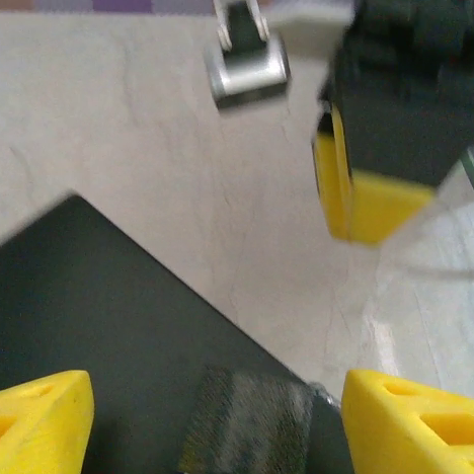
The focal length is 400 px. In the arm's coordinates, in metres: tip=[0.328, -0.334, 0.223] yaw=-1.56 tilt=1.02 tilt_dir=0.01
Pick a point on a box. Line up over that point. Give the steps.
Box: at (48, 301)
Where the gripper would land: (216, 403)
Gap right in the image ~ -0.056 m
Gap up in the image ~ 0.034 m
Image right, in the arm's axes = (cos(yaw), sin(yaw)) = (cos(-1.56), sin(-1.56)) = (0.011, -1.000)
Image up, in the arm's axes = (-sin(yaw), cos(yaw)) = (1.000, 0.011)
Move = gap right * image right + gap up * image up = -0.056 * (0.011, -1.000) + 0.034 * (1.000, 0.011) = (0.033, 0.056) m
Goal = tip + move = (0.328, -0.334) + (0.033, 0.056) = (0.361, -0.278) m
Length of the move = sqrt(0.033**2 + 0.056**2) = 0.065 m
Already lined up (within 0.02 m)? 0.065 >= 0.02, so no
